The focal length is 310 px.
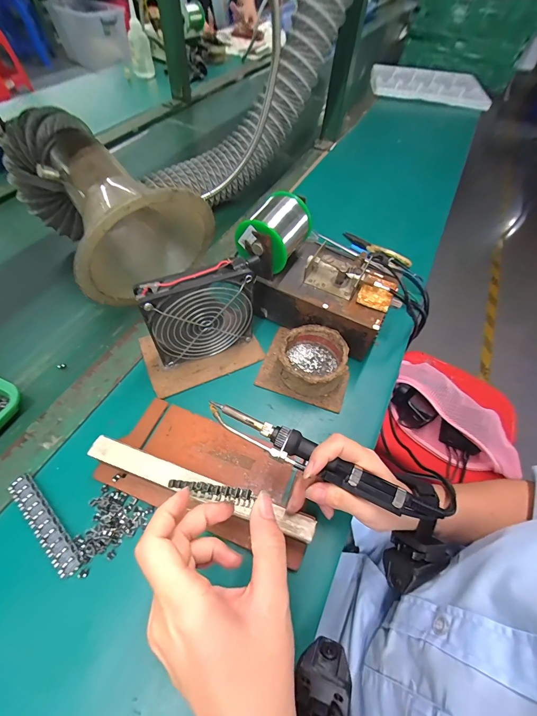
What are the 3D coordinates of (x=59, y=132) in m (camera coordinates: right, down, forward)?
(-0.260, -0.280, 0.379)

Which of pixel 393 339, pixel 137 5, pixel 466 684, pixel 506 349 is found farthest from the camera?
pixel 506 349

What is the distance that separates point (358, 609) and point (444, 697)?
0.146 meters

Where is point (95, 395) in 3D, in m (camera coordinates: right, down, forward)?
(-0.206, 0.045, 0.363)

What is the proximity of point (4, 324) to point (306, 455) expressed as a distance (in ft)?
1.782

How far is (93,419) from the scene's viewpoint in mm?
347

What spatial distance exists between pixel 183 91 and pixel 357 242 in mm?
745

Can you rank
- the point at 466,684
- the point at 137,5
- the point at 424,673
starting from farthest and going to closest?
the point at 137,5 → the point at 424,673 → the point at 466,684

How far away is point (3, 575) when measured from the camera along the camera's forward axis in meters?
0.263

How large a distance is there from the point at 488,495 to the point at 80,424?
17.80 inches

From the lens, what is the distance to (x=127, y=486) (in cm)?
30.3

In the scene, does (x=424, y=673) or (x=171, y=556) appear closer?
(x=171, y=556)

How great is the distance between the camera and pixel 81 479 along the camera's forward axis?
30.9cm

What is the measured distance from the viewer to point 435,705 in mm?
188

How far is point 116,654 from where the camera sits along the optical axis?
24.5 cm

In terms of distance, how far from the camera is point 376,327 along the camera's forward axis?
0.352 metres

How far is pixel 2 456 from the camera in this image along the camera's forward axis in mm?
320

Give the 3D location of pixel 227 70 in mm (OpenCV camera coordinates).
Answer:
(-135, -958, 1015)

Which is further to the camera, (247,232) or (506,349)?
(506,349)

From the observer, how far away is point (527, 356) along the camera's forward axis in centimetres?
153.5

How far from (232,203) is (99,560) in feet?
2.032

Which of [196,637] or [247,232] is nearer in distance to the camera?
[196,637]

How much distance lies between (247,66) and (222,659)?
1423 millimetres
